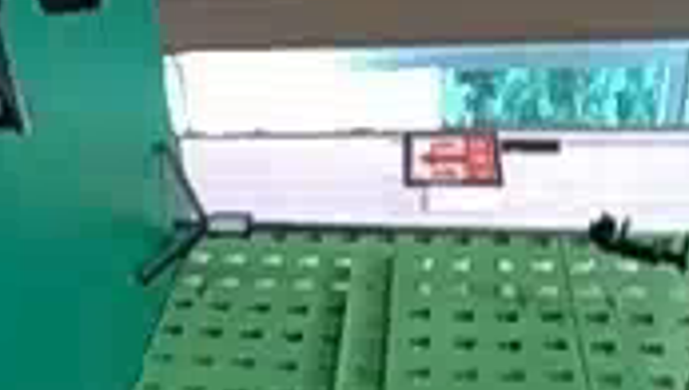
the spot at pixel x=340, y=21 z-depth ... 8.8 feet
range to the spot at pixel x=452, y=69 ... 11.4 feet
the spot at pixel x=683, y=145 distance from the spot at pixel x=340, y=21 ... 4.4 feet
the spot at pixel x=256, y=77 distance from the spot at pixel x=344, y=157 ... 5.3 feet
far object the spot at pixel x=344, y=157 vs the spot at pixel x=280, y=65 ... The spot at pixel x=280, y=65
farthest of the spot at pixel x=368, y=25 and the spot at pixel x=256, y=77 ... The spot at pixel x=256, y=77
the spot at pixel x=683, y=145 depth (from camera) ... 5.2 feet
